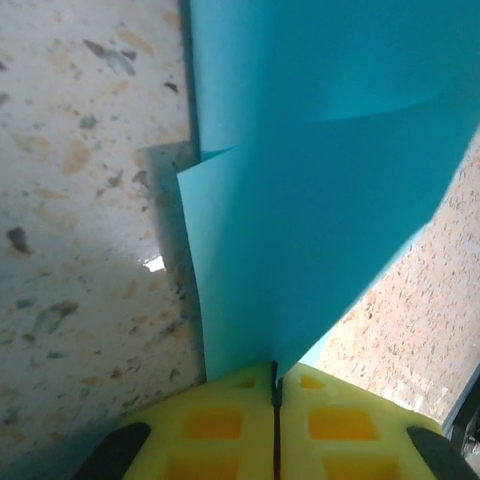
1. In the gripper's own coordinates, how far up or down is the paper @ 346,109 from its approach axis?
up by 2.4 inches
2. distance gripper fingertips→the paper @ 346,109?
2.5 inches
